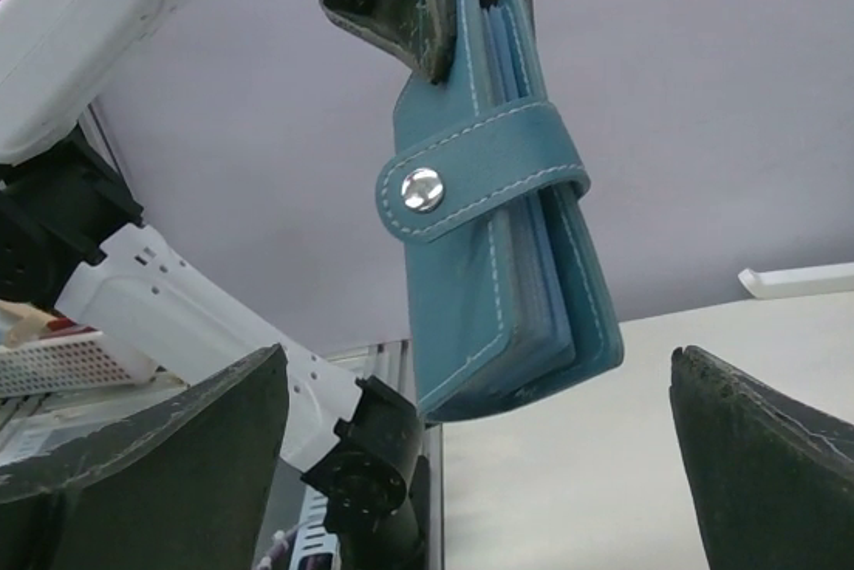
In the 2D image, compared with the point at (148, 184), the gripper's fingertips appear lower.
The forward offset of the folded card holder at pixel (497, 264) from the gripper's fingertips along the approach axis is 1.0 cm.
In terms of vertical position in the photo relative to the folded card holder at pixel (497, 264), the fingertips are further down.
